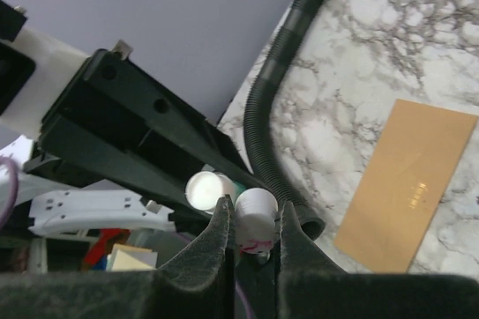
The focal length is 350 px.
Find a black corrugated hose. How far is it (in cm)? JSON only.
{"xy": [286, 191], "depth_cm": 52.4}
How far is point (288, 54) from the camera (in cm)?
63.1
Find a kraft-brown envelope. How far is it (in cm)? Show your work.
Position in the image: (421, 144)
Endpoints: (365, 265), (438, 107)
Apparent size = sqrt((438 - 365)^2 + (265 - 107)^2) = 174 px
Real size: about 21.8 cm
Depth = focal length * real size / apparent size = 350 * 21.8 / 174 = 43.9 cm
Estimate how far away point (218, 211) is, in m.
0.12
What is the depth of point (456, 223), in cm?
37.9
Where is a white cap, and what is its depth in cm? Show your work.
Position in the image: (205, 187)
Endpoints: (188, 202), (229, 178)
Apparent size = sqrt((229 - 188)^2 + (202 - 178)^2) = 48 px
Real size: about 2.4 cm
Depth = focal length * real size / apparent size = 350 * 2.4 / 48 = 17.5 cm
